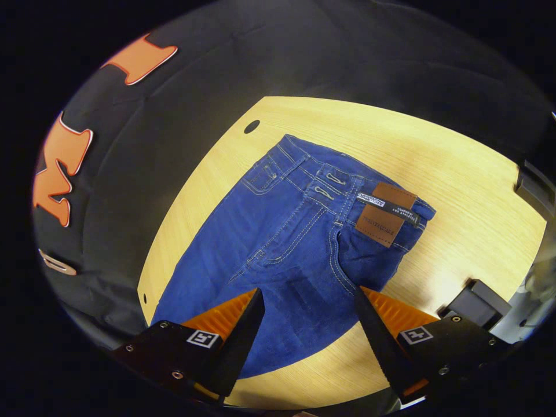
farther item, the spot at pixel column 386, row 262 vs the waist located at column 337, row 179 - the waist located at column 337, row 179
farther item, the spot at pixel column 346, row 117 vs the spot at pixel column 208, row 221 - the spot at pixel column 208, row 221
farther item, the spot at pixel column 389, row 303 vs the spot at pixel column 234, row 264 - the spot at pixel column 234, row 264
farther item, the spot at pixel column 158, row 290 vs the spot at pixel column 383, row 204 - the spot at pixel column 158, row 290
est. distance the waist located at column 337, row 179 to the spot at pixel column 346, row 117 - 18.8 centimeters
true distance the spot at pixel column 208, row 221 to the spot at pixel column 386, row 262 - 36.1 centimeters
